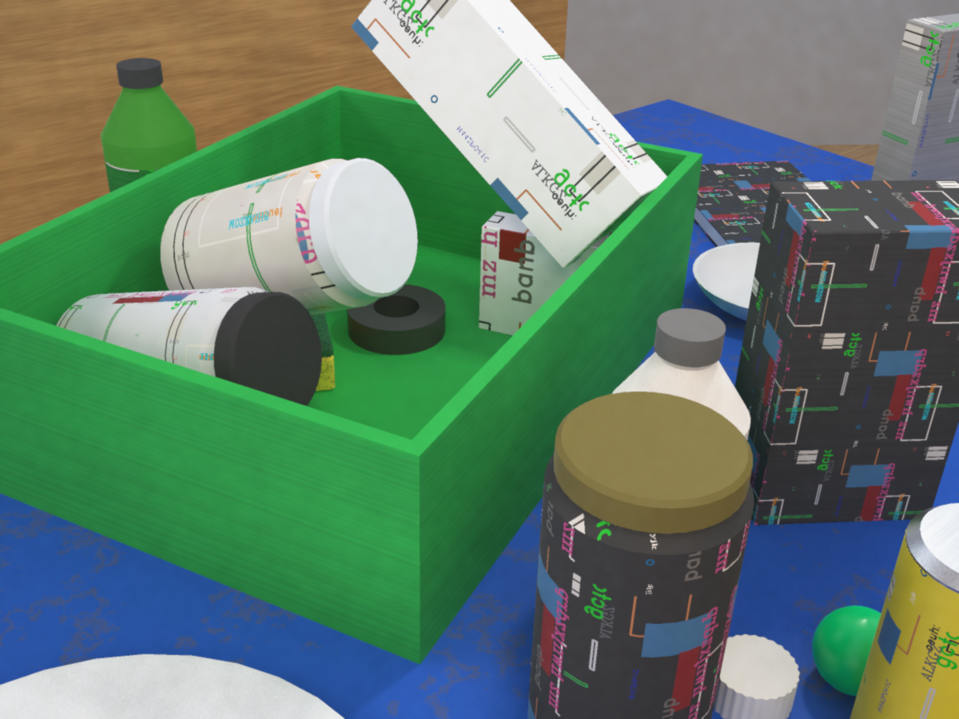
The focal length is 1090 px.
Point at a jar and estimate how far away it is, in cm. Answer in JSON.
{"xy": [638, 559], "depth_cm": 37.8}
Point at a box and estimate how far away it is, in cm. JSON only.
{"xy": [852, 350], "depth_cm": 54.2}
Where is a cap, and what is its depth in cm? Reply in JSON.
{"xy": [756, 680], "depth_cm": 47.7}
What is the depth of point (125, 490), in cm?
54.9
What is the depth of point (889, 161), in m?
0.892
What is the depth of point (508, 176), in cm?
69.7
